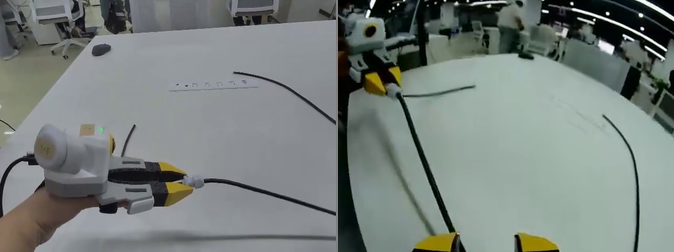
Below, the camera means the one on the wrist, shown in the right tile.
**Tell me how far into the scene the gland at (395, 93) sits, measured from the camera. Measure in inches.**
7.8 in from the camera.

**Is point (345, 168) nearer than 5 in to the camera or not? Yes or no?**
no

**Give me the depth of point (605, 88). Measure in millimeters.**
Approximately 880 mm.

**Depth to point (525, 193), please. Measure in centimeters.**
Roughly 24.2 cm from the viewpoint.

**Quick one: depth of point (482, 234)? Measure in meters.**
Close to 0.178 m.

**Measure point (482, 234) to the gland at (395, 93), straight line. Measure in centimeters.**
Somewhere around 22.7 cm.

